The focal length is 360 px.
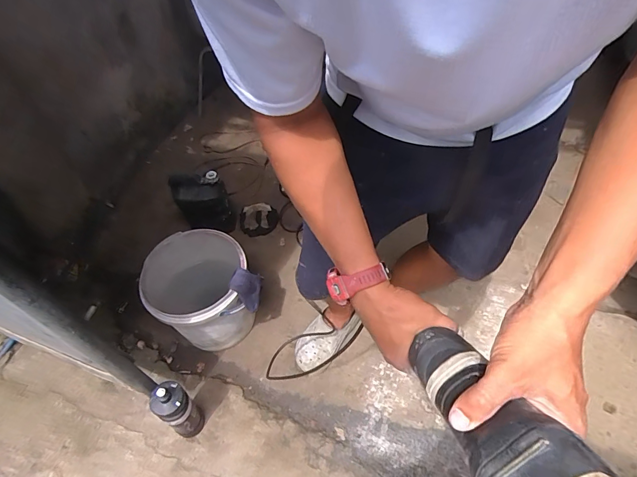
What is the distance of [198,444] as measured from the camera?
977mm

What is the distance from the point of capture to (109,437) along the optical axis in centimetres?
97.3

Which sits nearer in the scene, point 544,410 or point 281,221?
point 544,410

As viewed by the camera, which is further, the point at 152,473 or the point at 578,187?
the point at 152,473

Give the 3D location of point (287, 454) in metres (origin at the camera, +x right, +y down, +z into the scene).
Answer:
(-0.087, 0.583, 0.970)

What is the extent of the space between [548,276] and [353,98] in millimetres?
348

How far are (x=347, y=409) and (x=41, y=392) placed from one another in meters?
0.93

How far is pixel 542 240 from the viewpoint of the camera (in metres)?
1.31

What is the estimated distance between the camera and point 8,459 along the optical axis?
36.20 inches

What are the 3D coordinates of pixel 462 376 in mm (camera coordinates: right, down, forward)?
(130, 127, 346)

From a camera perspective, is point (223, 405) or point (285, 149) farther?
point (223, 405)

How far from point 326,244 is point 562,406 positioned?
0.861 feet

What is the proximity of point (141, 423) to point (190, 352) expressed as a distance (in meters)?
0.24

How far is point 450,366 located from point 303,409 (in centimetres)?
80.2

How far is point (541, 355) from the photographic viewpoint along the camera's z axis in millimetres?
304

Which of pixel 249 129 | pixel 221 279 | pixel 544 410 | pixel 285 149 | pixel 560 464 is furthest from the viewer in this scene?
pixel 249 129

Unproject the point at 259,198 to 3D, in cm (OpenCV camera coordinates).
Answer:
(-28.2, -18.8, 167.6)

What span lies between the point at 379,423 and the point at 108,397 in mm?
807

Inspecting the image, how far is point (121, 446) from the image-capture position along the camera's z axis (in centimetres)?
96.1

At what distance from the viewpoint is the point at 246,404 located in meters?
1.05

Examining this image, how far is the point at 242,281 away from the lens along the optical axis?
965mm

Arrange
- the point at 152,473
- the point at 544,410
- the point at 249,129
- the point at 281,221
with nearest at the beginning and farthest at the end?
the point at 544,410
the point at 152,473
the point at 281,221
the point at 249,129

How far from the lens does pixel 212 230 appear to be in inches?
41.93
